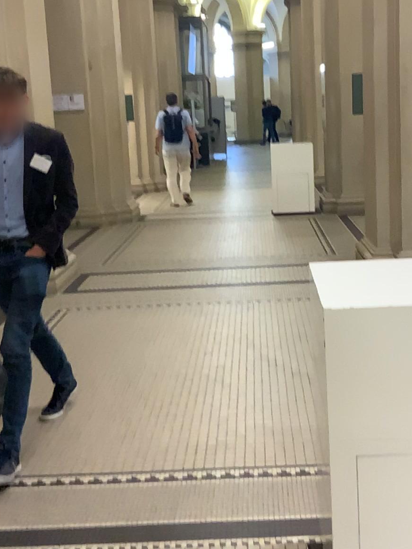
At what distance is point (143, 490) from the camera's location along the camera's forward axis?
10.4 feet

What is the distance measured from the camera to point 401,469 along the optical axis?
212cm

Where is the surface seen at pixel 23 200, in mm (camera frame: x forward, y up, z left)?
(3487, 340, 833)

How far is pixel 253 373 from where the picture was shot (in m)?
4.34

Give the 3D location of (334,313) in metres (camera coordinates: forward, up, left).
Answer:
(2.06, -0.11, -0.35)

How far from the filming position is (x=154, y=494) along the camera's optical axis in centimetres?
314

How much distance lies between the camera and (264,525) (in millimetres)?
2865

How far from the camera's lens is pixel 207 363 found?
4.55 metres

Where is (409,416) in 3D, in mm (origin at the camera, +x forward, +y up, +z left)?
(2076, -386, -555)

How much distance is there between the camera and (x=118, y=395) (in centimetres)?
416

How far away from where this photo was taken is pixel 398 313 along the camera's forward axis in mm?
2014

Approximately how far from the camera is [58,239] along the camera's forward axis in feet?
11.7
